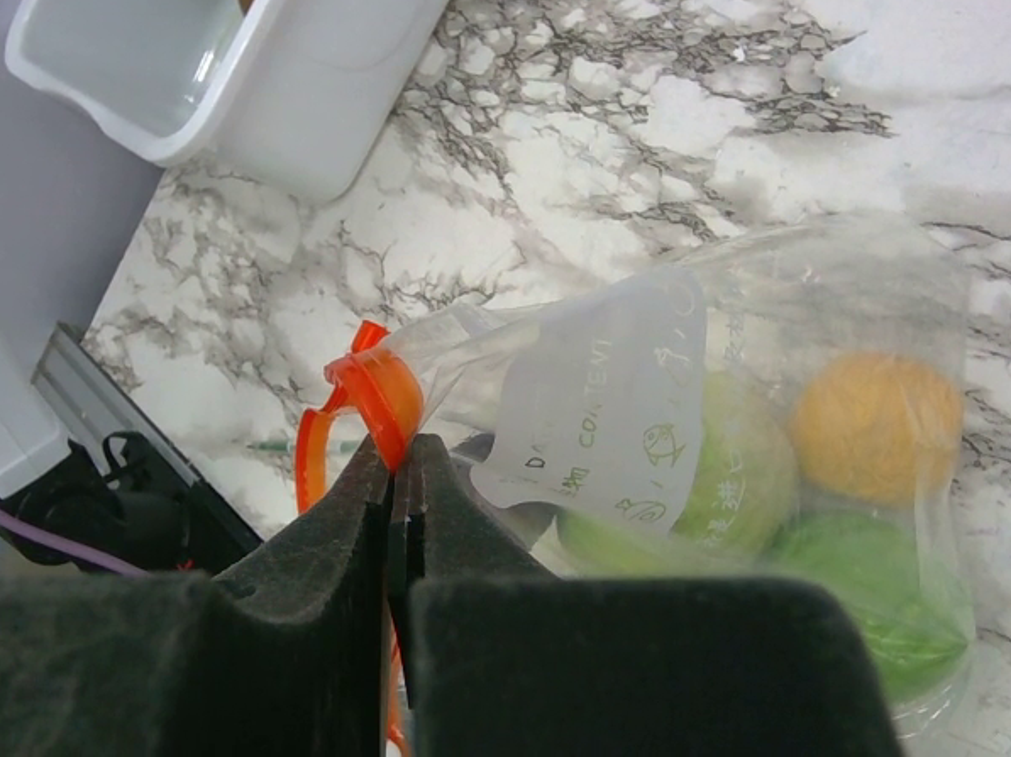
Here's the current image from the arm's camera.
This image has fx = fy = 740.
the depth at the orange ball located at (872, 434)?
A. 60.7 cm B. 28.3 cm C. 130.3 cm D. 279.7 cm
B.
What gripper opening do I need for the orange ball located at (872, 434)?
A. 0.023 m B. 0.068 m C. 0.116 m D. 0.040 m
B.
